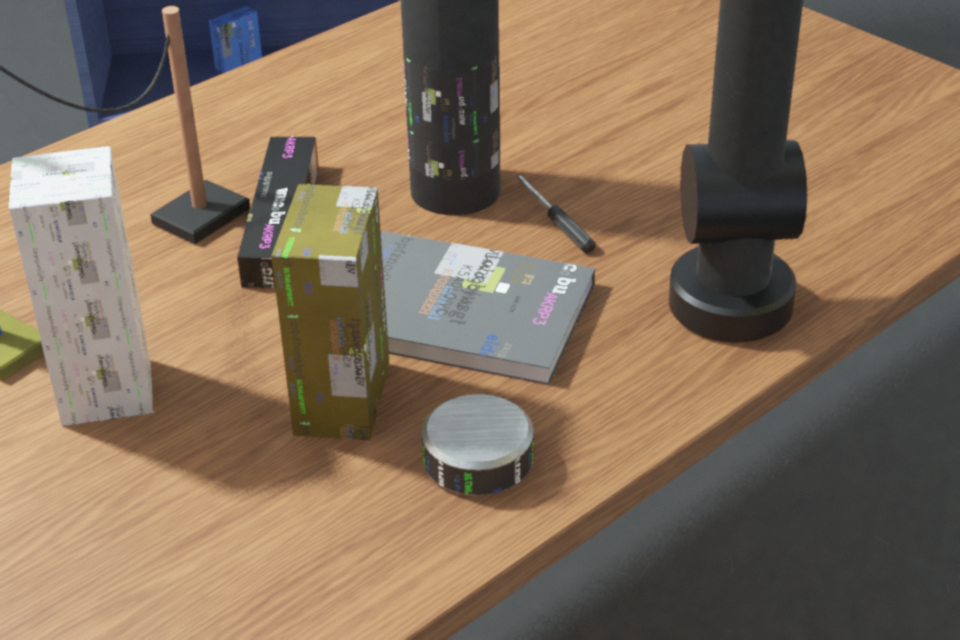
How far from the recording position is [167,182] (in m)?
1.532

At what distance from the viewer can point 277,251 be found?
1.130m

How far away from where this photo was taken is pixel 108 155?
117.4 cm

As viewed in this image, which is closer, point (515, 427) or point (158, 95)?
point (515, 427)

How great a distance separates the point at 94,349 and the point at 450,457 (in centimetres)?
29.2

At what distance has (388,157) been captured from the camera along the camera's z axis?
1.562 meters

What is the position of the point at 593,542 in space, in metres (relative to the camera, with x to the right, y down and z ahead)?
(0.157, 0.308, 2.160)

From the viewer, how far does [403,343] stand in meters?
1.304

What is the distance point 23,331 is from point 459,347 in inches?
14.64

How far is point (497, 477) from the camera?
1.163 meters

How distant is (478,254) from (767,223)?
0.271 meters

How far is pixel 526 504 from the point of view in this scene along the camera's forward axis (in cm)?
116.8

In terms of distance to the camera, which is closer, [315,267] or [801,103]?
[315,267]

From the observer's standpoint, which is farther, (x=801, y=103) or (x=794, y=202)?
(x=801, y=103)

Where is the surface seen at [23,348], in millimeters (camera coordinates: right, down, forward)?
(-382, 24, 1304)

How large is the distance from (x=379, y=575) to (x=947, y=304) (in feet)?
5.581

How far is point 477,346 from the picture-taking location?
4.232ft
